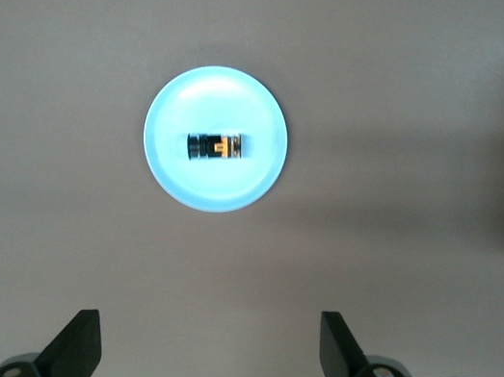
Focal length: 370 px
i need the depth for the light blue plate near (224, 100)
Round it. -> 48 cm
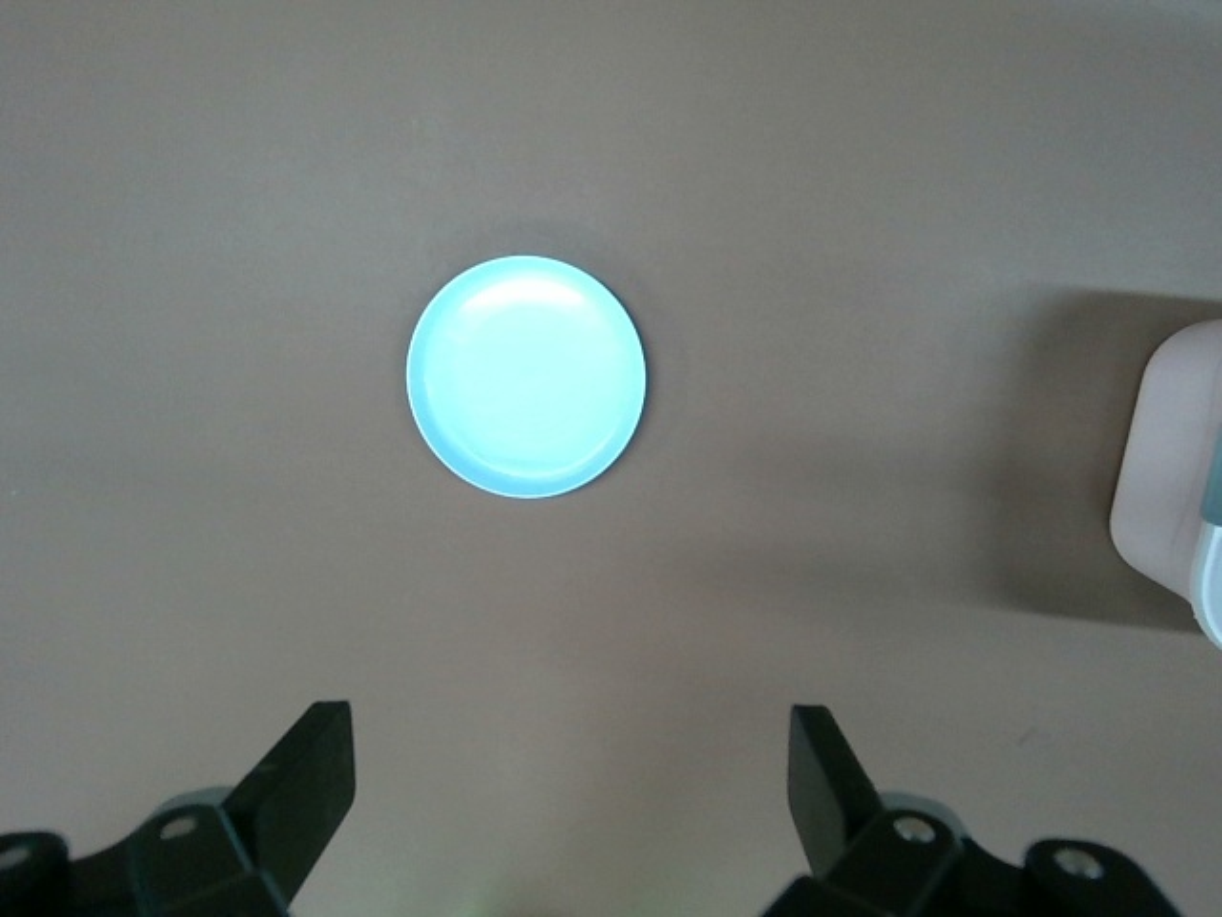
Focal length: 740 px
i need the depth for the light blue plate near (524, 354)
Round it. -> 58 cm
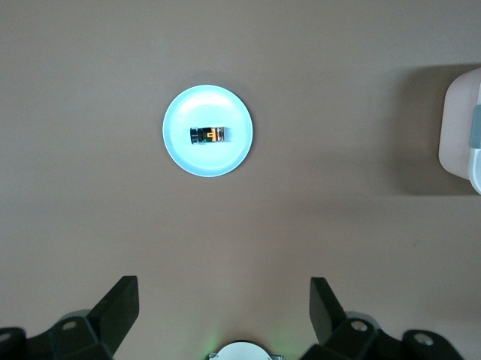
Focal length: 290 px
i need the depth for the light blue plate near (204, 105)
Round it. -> 59 cm
